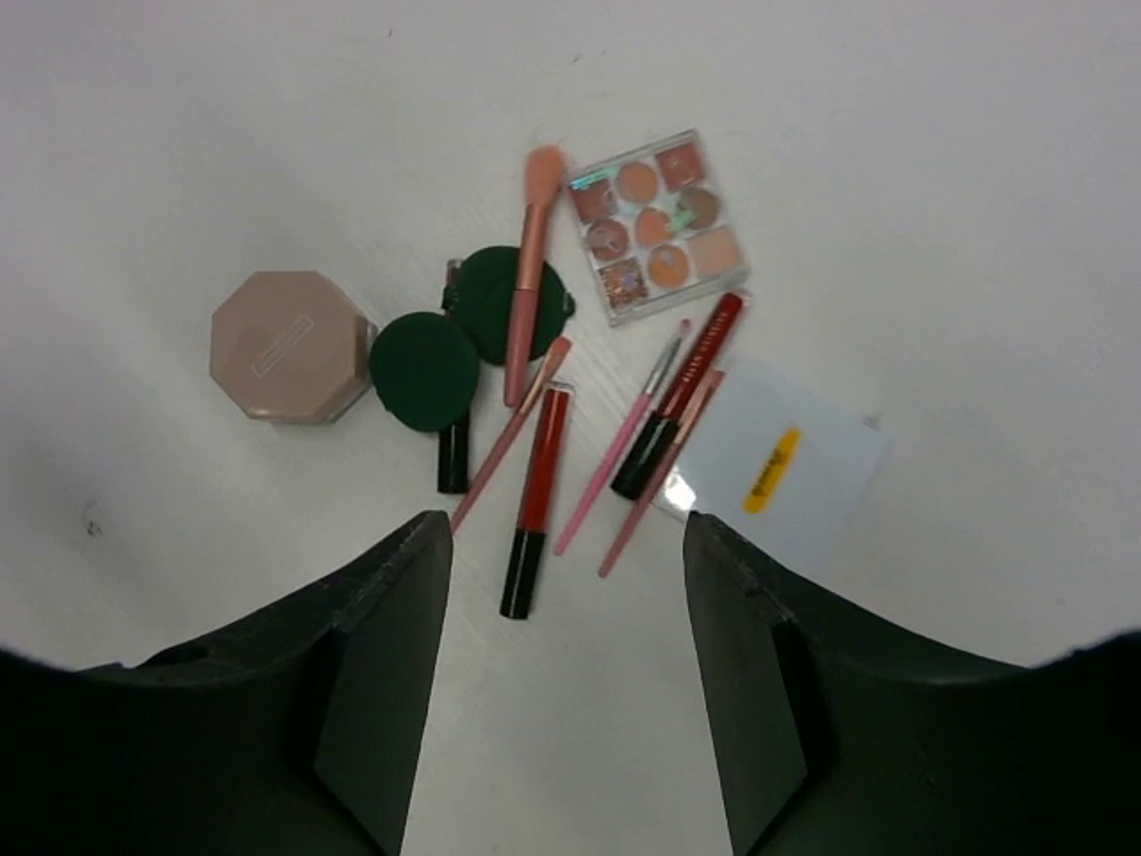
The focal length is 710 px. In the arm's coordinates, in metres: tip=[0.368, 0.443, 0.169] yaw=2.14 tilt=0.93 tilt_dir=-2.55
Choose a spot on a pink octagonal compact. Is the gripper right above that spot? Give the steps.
Pink octagonal compact: pixel (289, 346)
Spot straight below the gripper: (582, 500)
Offset right in the image ≈ -0.121 m
Offset up in the image ≈ 0.065 m
Image right, in the arm's axes = (cos(yaw), sin(yaw)) = (cos(2.14), sin(2.14)) = (-0.539, 0.842)
Image up, in the arm's axes = (-sin(yaw), cos(yaw)) = (-0.842, -0.539)
Move = offset right × image right + offset up × image up = -0.121 × (-0.539, 0.842) + 0.065 × (-0.842, -0.539) = (0.010, -0.137) m
Target = tip + move = (0.368, 0.443) + (0.010, -0.137) = (0.378, 0.306) m
Length of the move = √(0.010² + (-0.137)²) = 0.137 m
Lined up (within 0.02 m)? 0.137 ≥ 0.02, so no
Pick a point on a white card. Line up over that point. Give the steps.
White card: pixel (776, 468)
Spot straight below the gripper: (582, 500)
Offset right in the image ≈ 0.082 m
Offset up in the image ≈ 0.014 m
Image right, in the arm's axes = (cos(yaw), sin(yaw)) = (cos(2.14), sin(2.14)) = (-0.539, 0.842)
Image up, in the arm's axes = (-sin(yaw), cos(yaw)) = (-0.842, -0.539)
Move = offset right × image right + offset up × image up = 0.082 × (-0.539, 0.842) + 0.014 × (-0.842, -0.539) = (-0.056, 0.061) m
Target = tip + move = (0.368, 0.443) + (-0.056, 0.061) = (0.312, 0.504) m
Length of the move = √((-0.056)² + 0.061²) = 0.083 m
Lined up before moving (within 0.02 m)? 0.083 ≥ 0.02, so no
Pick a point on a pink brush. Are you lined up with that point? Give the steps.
Pink brush: pixel (528, 268)
Spot straight below the gripper: (582, 500)
Offset right in the image ≈ -0.023 m
Offset up in the image ≈ 0.100 m
Image right, in the arm's axes = (cos(yaw), sin(yaw)) = (cos(2.14), sin(2.14)) = (-0.539, 0.842)
Image up, in the arm's axes = (-sin(yaw), cos(yaw)) = (-0.842, -0.539)
Move = offset right × image right + offset up × image up = -0.023 × (-0.539, 0.842) + 0.100 × (-0.842, -0.539) = (-0.072, -0.073) m
Target = tip + move = (0.368, 0.443) + (-0.072, -0.073) = (0.296, 0.370) m
Length of the move = √((-0.072)² + (-0.073)²) = 0.103 m
Lined up (within 0.02 m)? 0.103 ≥ 0.02, so no
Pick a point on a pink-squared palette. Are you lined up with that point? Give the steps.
Pink-squared palette: pixel (655, 223)
Spot straight below the gripper: (582, 500)
Offset right in the image ≈ 0.033 m
Offset up in the image ≈ 0.122 m
Image right, in the arm's axes = (cos(yaw), sin(yaw)) = (cos(2.14), sin(2.14)) = (-0.539, 0.842)
Image up, in the arm's axes = (-sin(yaw), cos(yaw)) = (-0.842, -0.539)
Move = offset right × image right + offset up × image up = 0.033 × (-0.539, 0.842) + 0.122 × (-0.842, -0.539) = (-0.121, -0.038) m
Target = tip + move = (0.368, 0.443) + (-0.121, -0.038) = (0.247, 0.405) m
Length of the move = √((-0.121)² + (-0.038)²) = 0.127 m
Lined up (within 0.02 m)? 0.127 ≥ 0.02, so no
